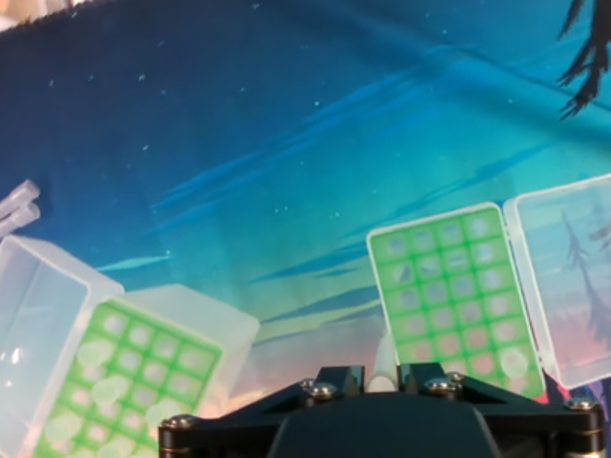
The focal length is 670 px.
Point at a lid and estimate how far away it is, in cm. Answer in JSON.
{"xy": [41, 294], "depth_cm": 56.5}
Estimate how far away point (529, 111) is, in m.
0.551
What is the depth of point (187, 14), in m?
0.567
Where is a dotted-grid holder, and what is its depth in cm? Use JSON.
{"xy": [144, 365], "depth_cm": 42.8}
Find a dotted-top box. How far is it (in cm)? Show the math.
Position in the image: (444, 268)
Edge pixels: (392, 330), (520, 298)
Size in the image = sqrt((520 - 392)^2 + (330 - 298)^2) = 132 px
Real size: about 8.2 cm
Distance = focal length * real size / size in the image = 670 * 8.2 / 132 = 41.6 cm
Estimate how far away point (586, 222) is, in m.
0.552
